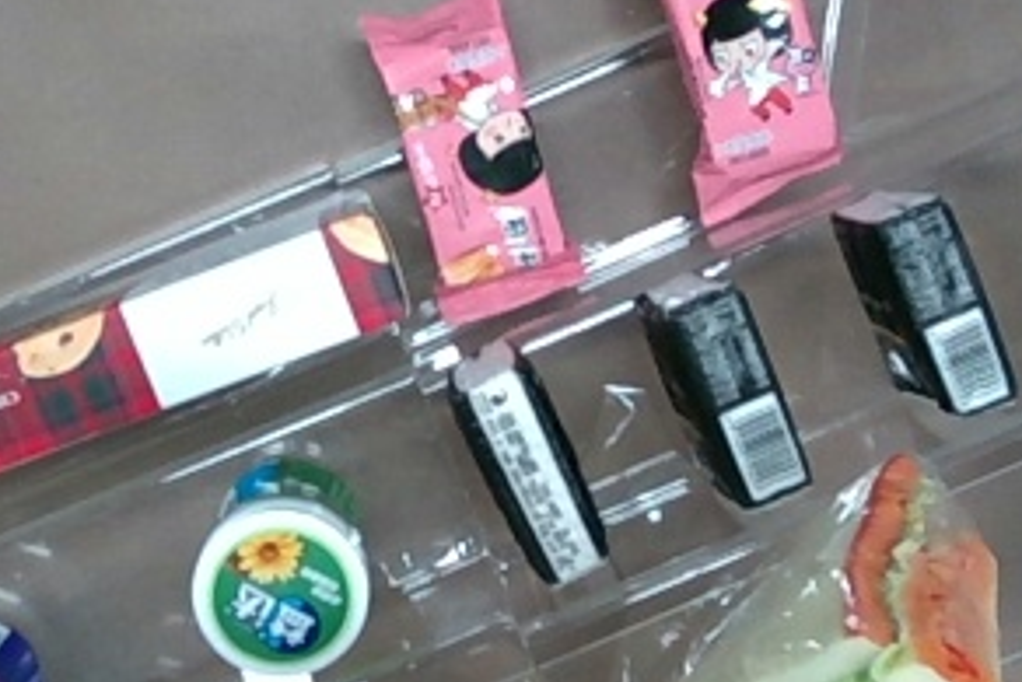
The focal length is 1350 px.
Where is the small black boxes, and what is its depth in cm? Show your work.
Location: (722, 389)
Edges: (684, 281), (765, 504)
Apparent size = √((765 − 684)² + (504 − 281)²) = 237 px
Physical size ≈ 7.8 cm
Distance from the camera = focal length × physical size / apparent size = 1350 × 7.8 / 237 = 44.4 cm
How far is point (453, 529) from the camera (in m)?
0.56
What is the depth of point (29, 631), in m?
0.55
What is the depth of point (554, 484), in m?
0.44
